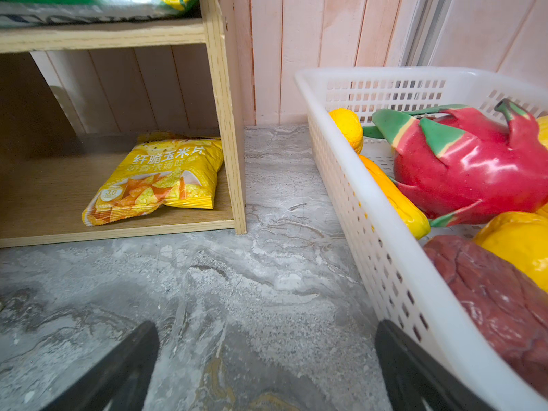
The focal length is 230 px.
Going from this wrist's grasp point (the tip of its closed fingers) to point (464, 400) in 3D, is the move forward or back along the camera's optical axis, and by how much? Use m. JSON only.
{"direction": "back", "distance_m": 0.036}

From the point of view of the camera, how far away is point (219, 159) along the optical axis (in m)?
0.270

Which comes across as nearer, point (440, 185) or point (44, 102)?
point (440, 185)

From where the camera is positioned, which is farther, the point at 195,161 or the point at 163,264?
the point at 195,161

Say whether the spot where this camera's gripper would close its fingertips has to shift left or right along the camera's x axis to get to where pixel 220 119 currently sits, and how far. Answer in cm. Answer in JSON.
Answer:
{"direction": "left", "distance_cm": 3.4}

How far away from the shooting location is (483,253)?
0.454 ft

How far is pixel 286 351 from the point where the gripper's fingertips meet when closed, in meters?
0.088

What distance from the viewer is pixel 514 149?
16.7 centimetres

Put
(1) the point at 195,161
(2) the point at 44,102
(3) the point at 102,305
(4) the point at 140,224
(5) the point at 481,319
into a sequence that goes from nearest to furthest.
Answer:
(5) the point at 481,319
(3) the point at 102,305
(4) the point at 140,224
(1) the point at 195,161
(2) the point at 44,102

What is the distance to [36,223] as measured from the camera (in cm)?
22.8

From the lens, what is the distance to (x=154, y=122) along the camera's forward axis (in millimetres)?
452

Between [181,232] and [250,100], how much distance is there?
0.307 meters

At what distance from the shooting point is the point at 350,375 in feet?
0.514

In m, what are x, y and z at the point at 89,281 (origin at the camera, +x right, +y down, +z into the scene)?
(-0.167, 0.065, 0.204)

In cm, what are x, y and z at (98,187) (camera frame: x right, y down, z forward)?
(-20.9, -2.0, 26.6)

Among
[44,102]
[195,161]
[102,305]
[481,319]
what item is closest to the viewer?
[481,319]

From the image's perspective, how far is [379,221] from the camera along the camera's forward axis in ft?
0.419

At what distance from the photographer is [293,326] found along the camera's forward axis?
17.8 cm

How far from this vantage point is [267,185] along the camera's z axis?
0.988 ft

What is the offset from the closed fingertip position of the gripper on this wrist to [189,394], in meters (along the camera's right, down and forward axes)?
(-0.051, 0.066, 0.054)

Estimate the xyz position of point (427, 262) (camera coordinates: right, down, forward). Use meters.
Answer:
(0.071, 0.024, 0.108)

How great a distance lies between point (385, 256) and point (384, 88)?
0.256 meters

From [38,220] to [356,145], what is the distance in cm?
35.3

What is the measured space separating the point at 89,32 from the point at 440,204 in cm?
26.1

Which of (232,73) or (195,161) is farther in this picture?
(195,161)

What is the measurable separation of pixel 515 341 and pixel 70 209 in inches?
14.06

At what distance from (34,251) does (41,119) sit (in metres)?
0.236
